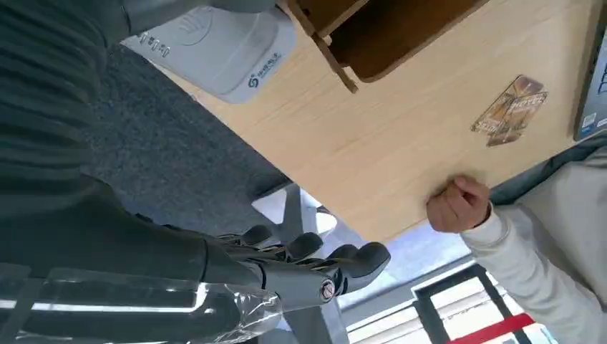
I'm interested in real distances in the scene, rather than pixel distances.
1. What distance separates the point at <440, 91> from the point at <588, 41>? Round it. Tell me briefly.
Roughly 18 cm in a straight line.
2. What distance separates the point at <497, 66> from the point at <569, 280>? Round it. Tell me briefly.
Roughly 56 cm in a straight line.
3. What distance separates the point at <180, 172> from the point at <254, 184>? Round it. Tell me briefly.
Roughly 36 cm in a straight line.
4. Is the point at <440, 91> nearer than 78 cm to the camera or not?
Yes
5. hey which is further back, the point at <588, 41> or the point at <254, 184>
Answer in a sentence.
That would be the point at <254, 184>.
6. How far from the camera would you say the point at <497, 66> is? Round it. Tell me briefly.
34 cm from the camera.
